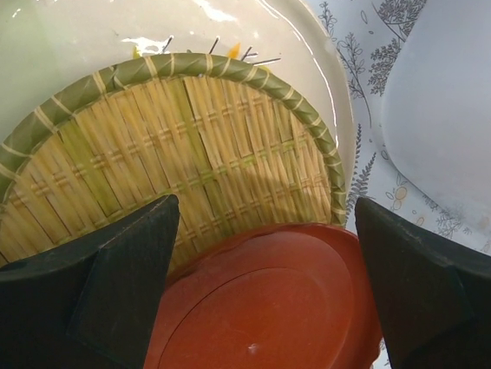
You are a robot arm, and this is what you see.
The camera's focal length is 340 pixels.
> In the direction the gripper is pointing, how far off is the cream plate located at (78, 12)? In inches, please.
2.1 inches
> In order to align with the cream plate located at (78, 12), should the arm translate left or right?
left
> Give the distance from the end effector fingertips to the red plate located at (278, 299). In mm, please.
73 millimetres
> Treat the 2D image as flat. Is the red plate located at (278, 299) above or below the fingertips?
below
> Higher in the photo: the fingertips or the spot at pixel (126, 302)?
the fingertips
